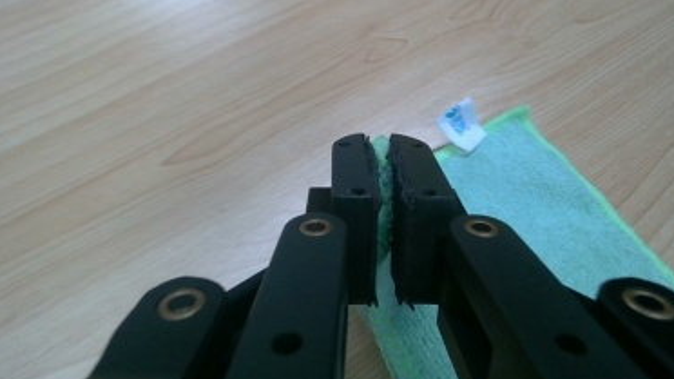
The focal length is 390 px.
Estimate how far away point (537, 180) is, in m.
0.21
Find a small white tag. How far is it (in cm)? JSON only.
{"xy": [459, 122], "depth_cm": 22.3}
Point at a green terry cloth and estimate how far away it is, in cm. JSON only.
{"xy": [519, 184], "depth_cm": 21.1}
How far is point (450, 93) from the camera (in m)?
0.23
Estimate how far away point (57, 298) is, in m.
0.16
